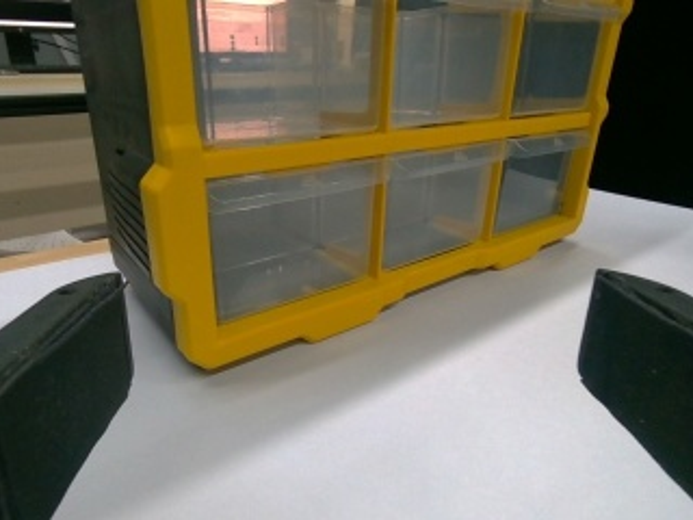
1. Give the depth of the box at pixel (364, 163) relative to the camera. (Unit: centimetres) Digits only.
27.5
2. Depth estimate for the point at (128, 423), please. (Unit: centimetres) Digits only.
21.3
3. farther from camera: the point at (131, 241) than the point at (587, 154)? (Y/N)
N
